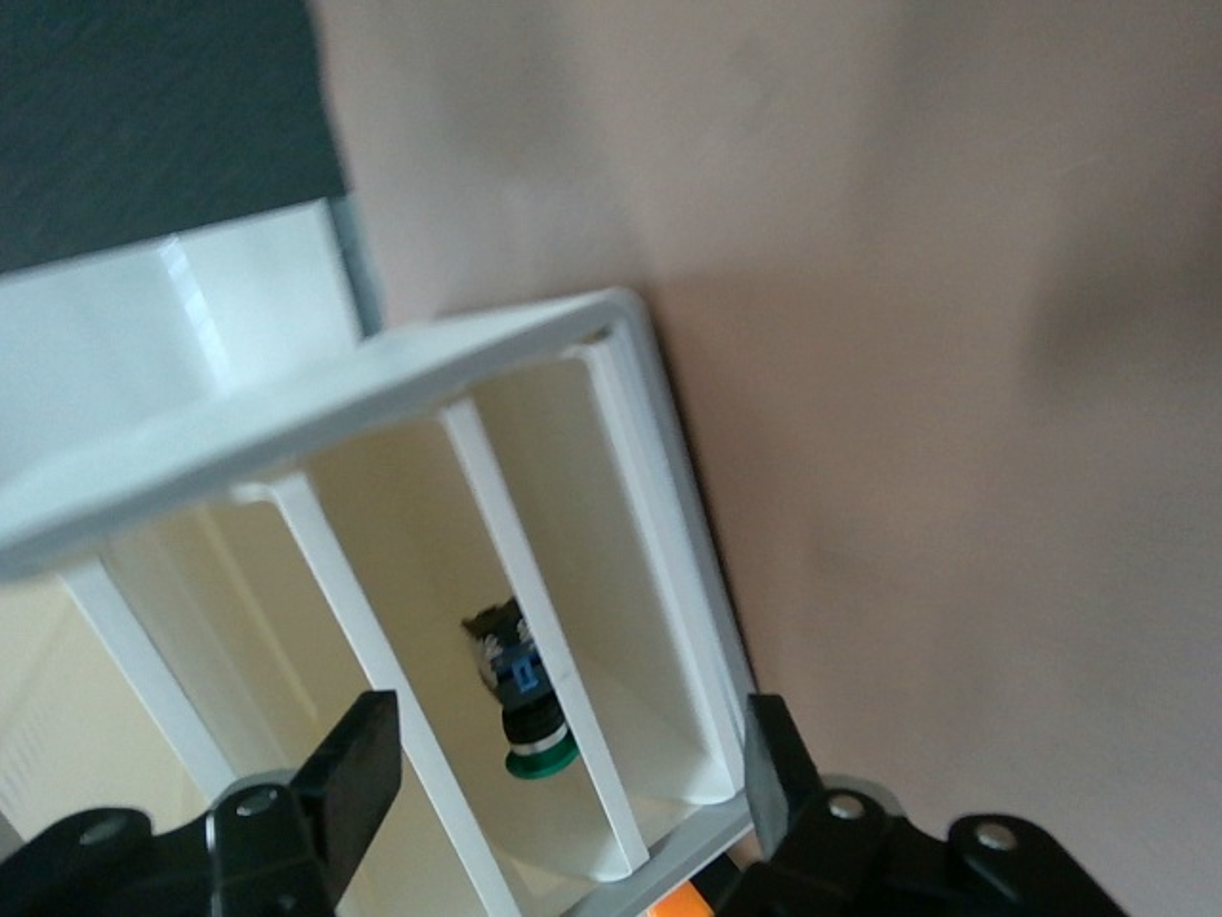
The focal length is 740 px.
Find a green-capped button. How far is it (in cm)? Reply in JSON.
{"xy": [535, 751], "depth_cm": 34.6}
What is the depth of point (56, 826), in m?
0.103
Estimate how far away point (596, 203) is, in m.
0.325
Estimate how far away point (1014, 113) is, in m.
0.164
